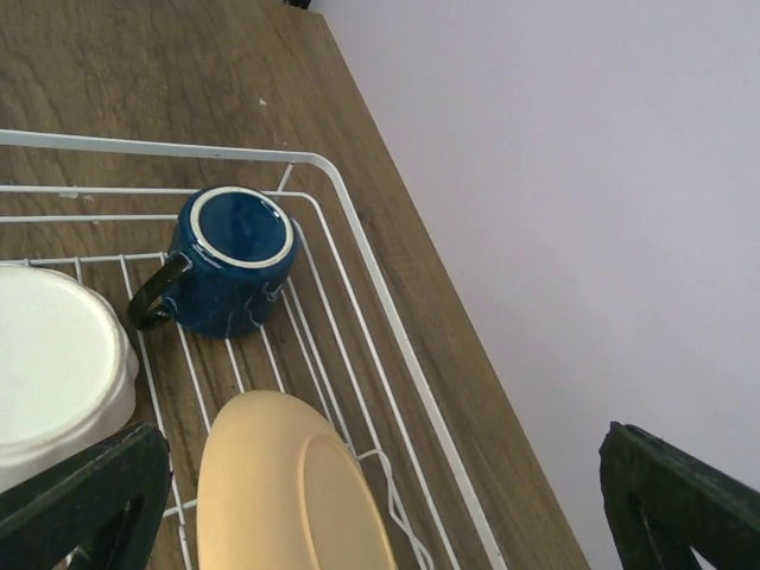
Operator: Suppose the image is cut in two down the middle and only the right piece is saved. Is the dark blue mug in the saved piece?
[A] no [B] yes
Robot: [A] no
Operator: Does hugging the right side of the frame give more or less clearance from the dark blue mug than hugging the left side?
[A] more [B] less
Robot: [A] more
